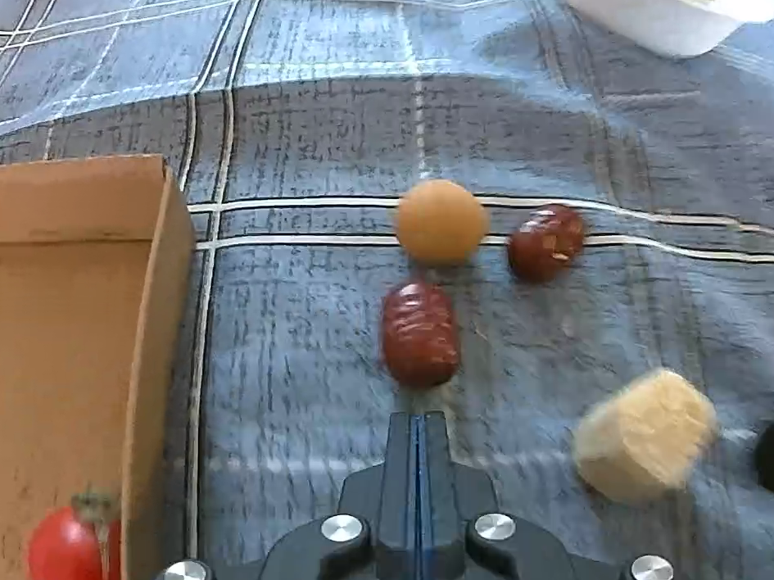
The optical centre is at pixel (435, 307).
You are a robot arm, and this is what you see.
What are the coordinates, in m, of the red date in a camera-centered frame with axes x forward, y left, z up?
(0.129, -0.002, -0.009)
